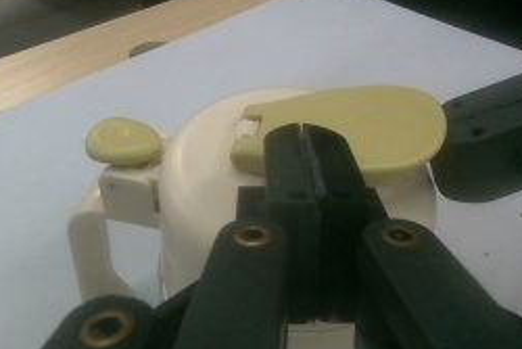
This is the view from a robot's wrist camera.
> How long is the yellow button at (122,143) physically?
0.021 meters
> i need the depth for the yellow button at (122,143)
0.132 meters
